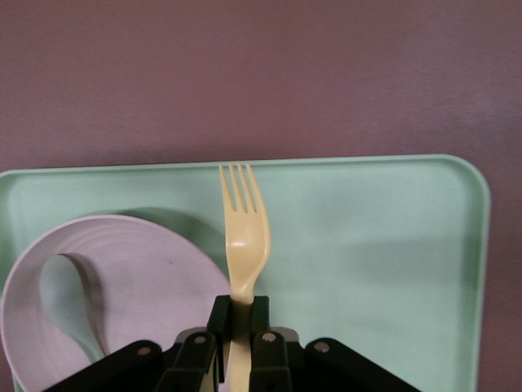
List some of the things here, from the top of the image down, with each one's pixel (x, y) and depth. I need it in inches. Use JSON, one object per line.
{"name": "green tray", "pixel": [382, 257], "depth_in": 9.1}
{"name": "pink plate", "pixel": [145, 280], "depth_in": 9.9}
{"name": "light blue spoon", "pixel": [63, 300], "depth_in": 9.5}

